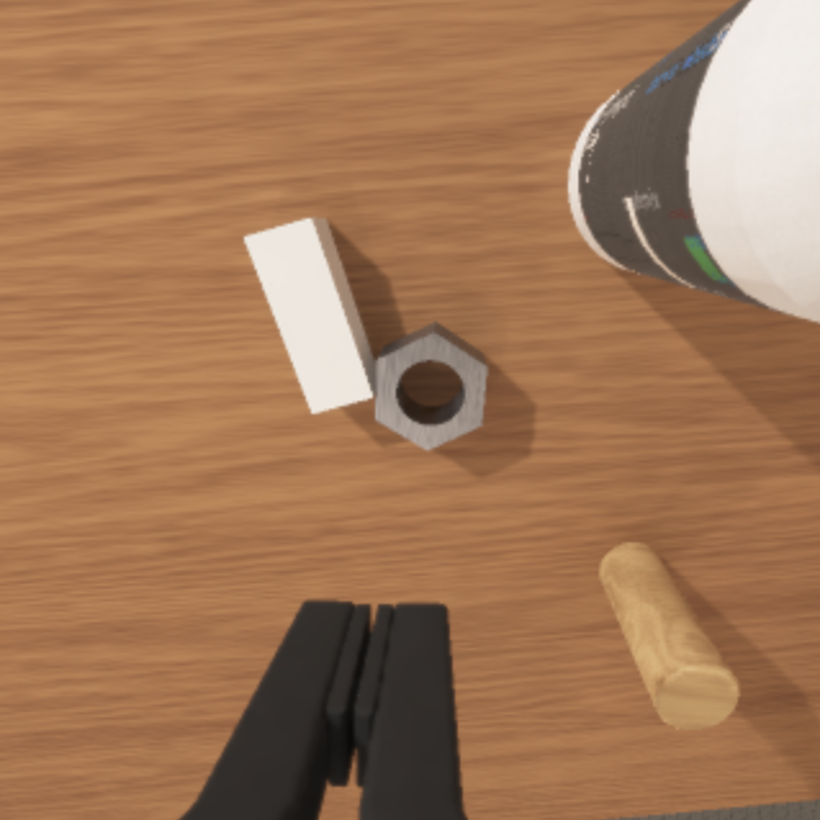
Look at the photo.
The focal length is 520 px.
how far sideways is the block from the tool tip
A rough figure will do.
Left 4 centimetres
left/right distance from the fingertips to the cylinder @ 667,641
A rough figure will do.
Right 8 centimetres
In this wrist-cam shot, is the spot at 610,533 on the left or the right side of the fingers?
Right
How much approach distance remains between the fingertips and the block? A rough figure will do.
Roughly 11 centimetres
Please estimate how far the nut @ 430,417 lies ahead of the gripper tips along its pointing axis. A rough figure will do.
Roughly 12 centimetres
Where is the block vertically relative to where my hand is pointing, in the wrist camera image? A rough figure will do.
Up 3 centimetres
What's the gripper-frame vertical offset between the gripper's line and the cylinder @ 667,641? A rough figure will do.
Down 8 centimetres
